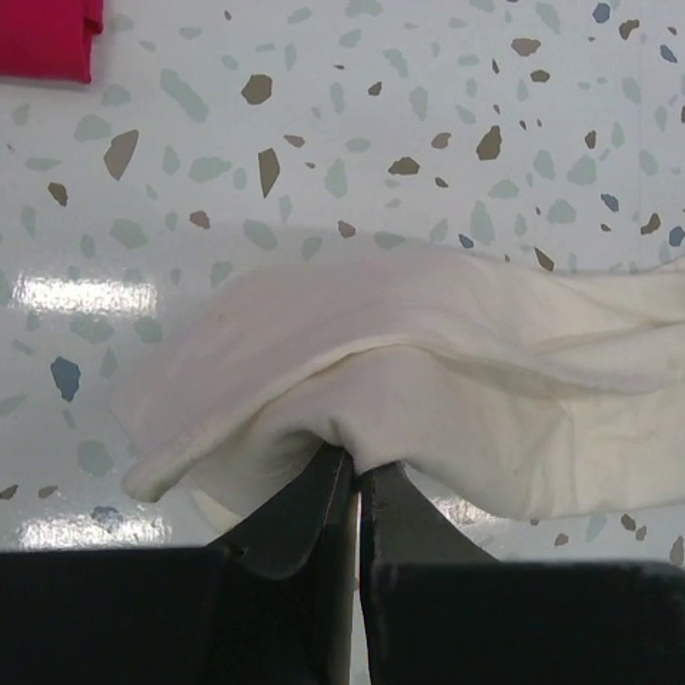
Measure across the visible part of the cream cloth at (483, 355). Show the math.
Actual size ≈ 15.0 cm
Opposite edges: (471, 258), (504, 515)
Size in pixels = √((504 − 471)² + (515 − 258)²) = 259 px
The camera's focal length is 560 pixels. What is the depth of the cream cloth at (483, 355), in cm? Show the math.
Depth = focal length × actual size ÷ size in pixels = 560 × 15.0 ÷ 259 = 32.4 cm
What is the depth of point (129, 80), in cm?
28.3
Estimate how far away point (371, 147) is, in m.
0.319
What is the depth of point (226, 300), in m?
0.290
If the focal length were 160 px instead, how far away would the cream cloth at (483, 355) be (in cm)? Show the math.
Depth = focal length × actual size ÷ size in pixels = 160 × 15.0 ÷ 259 = 9.3 cm
